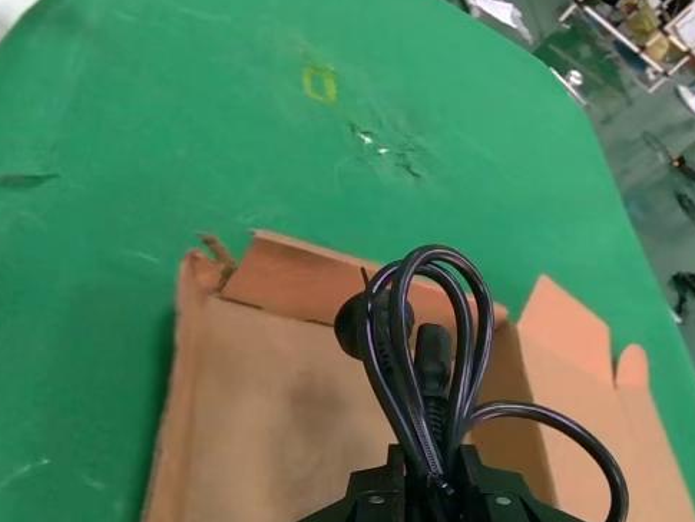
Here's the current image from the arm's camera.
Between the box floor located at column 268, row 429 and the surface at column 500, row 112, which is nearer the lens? the box floor located at column 268, row 429
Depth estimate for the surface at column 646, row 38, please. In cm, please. 383.9 cm
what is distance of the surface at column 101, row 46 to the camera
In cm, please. 36.8 cm
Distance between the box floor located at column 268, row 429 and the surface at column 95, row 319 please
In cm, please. 9.9 cm
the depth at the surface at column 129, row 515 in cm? 23.9 cm
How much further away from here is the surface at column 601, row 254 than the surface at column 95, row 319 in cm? 30.3 cm
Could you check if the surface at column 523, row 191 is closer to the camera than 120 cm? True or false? true
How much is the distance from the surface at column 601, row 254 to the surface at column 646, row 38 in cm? 408.7 cm
